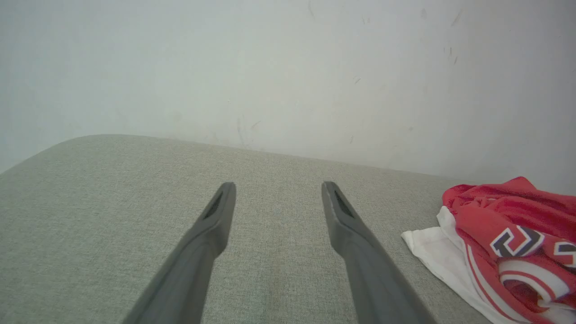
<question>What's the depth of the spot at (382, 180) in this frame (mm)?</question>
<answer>About 355 millimeters.</answer>
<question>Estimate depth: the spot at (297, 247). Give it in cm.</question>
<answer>It's about 20.9 centimeters away.</answer>
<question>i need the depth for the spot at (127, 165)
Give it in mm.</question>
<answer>Close to 302 millimeters.</answer>
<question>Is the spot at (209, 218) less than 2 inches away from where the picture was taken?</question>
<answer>no</answer>
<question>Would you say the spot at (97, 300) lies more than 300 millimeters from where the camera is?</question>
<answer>no</answer>
